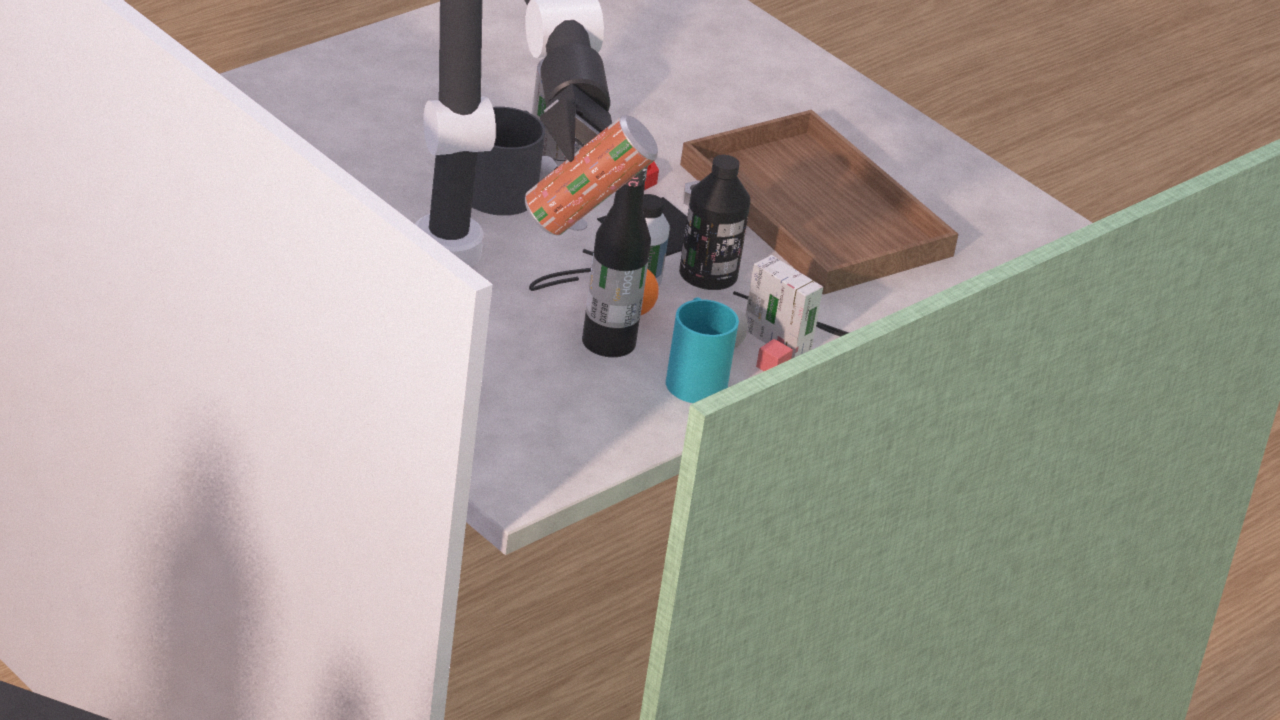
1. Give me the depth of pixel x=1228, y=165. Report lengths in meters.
The camera is 3.3 m from pixel x=1228, y=165.
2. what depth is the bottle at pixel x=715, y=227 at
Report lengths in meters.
The bottle at pixel x=715, y=227 sits about 3.5 m away.
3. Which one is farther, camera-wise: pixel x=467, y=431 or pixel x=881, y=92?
Pixel x=881, y=92 is the more distant one.
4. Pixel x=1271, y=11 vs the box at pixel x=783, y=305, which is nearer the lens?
That would be the box at pixel x=783, y=305.
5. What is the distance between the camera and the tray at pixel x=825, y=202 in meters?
Maybe 3.8 m.
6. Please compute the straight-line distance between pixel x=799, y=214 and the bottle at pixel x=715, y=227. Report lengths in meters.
Just about 0.2 m.
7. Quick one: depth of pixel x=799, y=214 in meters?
I'd say 3.7 m.
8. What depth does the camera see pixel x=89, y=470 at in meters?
Pixel x=89, y=470 sits about 3.7 m away.
